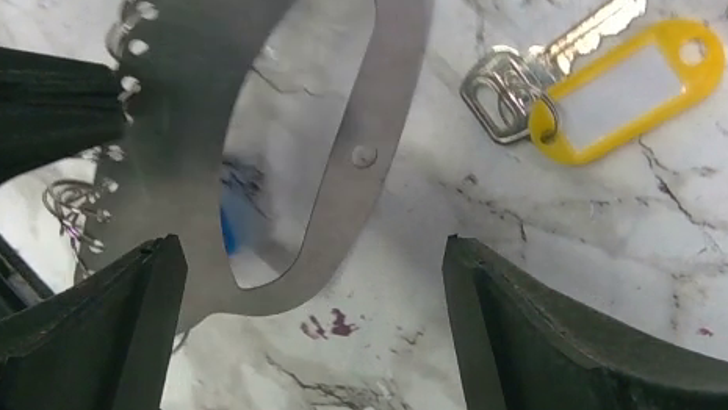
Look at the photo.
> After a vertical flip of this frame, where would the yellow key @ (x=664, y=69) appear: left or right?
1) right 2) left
1
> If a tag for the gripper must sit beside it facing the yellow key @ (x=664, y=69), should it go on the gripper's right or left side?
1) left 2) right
2
